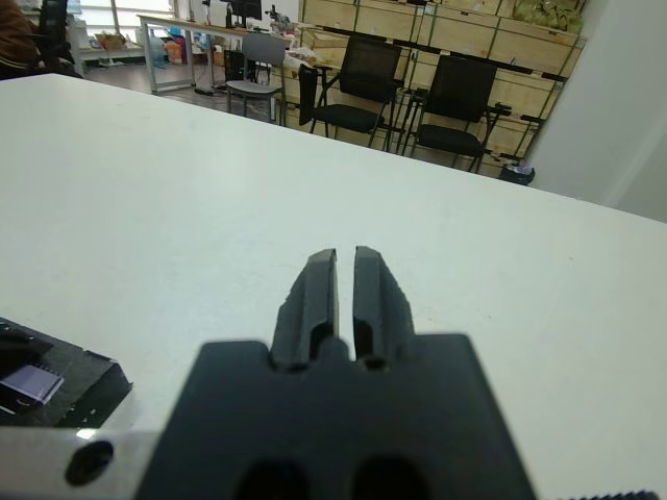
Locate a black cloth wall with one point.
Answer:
No black cloth wall in view, so I can't say.
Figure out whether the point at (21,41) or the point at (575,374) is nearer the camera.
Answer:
Looking at the point at (575,374) and the point at (21,41), what sits nearer the lens is the point at (575,374).
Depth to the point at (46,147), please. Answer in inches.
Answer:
The point at (46,147) is at a depth of 15.3 in.
